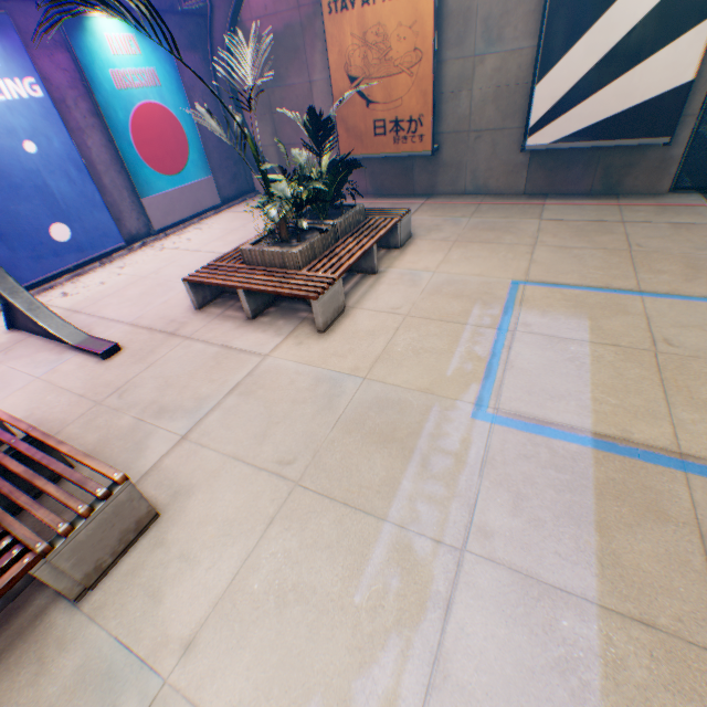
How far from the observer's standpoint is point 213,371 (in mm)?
4730

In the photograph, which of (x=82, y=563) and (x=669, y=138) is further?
(x=669, y=138)

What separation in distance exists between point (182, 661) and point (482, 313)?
4.83 metres

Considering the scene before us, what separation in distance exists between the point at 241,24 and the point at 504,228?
30.8ft

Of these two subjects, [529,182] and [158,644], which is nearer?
[158,644]

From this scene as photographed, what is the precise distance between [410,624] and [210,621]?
1.37 meters

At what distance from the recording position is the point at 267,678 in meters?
2.17

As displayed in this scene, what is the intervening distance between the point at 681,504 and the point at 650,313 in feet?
9.58

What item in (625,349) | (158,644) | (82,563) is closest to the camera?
(158,644)

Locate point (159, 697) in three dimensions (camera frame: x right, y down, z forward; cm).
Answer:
(-118, 210, 216)

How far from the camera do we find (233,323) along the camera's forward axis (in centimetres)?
571

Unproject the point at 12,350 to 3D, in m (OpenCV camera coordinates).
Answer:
(-5.62, -0.05, 5.83)

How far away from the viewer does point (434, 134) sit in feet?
30.8

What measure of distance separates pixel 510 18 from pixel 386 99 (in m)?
2.94

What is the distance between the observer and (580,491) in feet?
9.43

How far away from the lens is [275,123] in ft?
36.5

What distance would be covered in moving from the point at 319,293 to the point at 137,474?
2984mm

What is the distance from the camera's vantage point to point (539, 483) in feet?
9.73

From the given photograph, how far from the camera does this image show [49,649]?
7.97ft

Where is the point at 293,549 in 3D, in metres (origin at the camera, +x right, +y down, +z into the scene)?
(-0.47, 1.54, 2.77)

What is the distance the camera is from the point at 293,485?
3.22 metres

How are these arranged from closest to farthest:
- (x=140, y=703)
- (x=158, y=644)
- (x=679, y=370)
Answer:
(x=140, y=703), (x=158, y=644), (x=679, y=370)

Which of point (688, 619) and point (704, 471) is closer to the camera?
point (688, 619)
